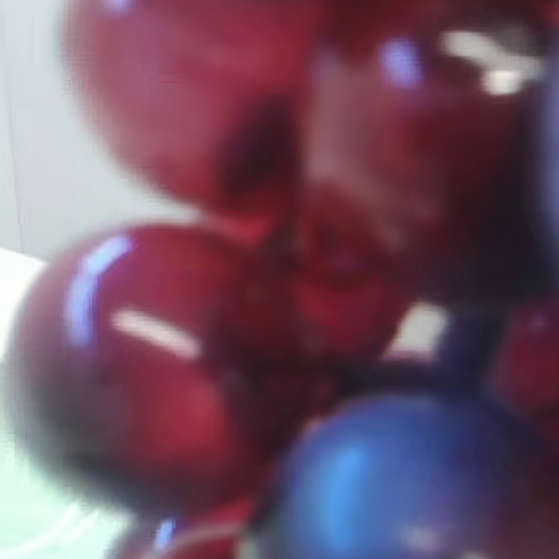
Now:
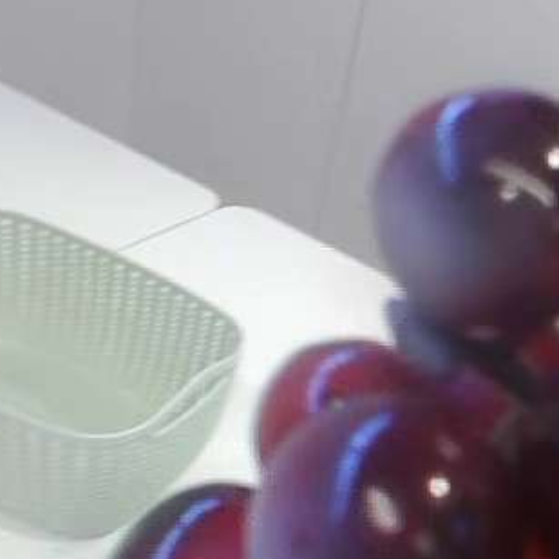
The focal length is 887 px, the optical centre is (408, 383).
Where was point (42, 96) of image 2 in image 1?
out of view
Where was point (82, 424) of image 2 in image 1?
out of view
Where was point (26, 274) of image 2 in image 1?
out of view
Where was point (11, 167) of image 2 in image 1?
out of view
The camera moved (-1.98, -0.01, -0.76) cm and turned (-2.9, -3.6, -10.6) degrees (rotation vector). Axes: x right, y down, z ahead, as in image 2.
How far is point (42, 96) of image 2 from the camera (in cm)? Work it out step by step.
Same point in image 1: out of view, so can't triangulate
Depth by eye: about 134.4 cm
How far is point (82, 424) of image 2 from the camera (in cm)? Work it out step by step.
Same point in image 1: out of view, so can't triangulate
Depth by eye: about 57.1 cm
